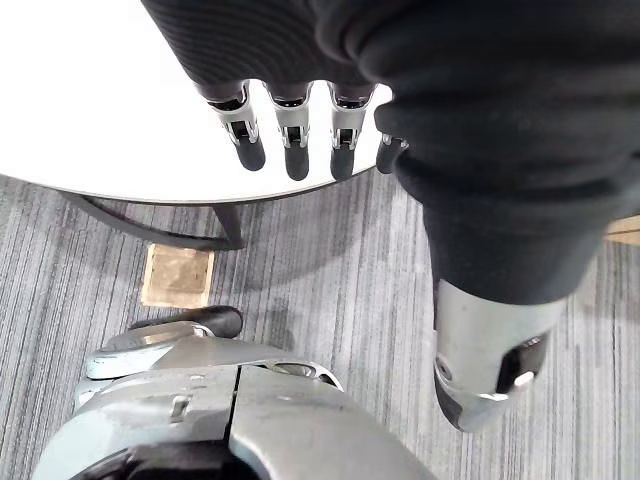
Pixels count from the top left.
Relative to the camera, is the spot at pixel (x=363, y=351) nearer than the spot at pixel (x=221, y=173)? (Y/N) Answer: N
Judging by depth only, is the spot at pixel (x=457, y=98) nearer to the viewer than the spot at pixel (x=388, y=295)? (Y/N) Answer: Y
What's the camera's distance to the spot at pixel (x=410, y=302)? Round it. Answer: around 25 inches
is the camera less than 10 inches away from the spot at pixel (x=428, y=340)
(Y/N) Answer: N
Give the depth of the spot at pixel (x=146, y=36) relative to the camera. Round it. Answer: around 8 inches
Please estimate how far the spot at pixel (x=388, y=295) lies from the spot at pixel (x=410, y=302). Round it. Answer: around 2 inches
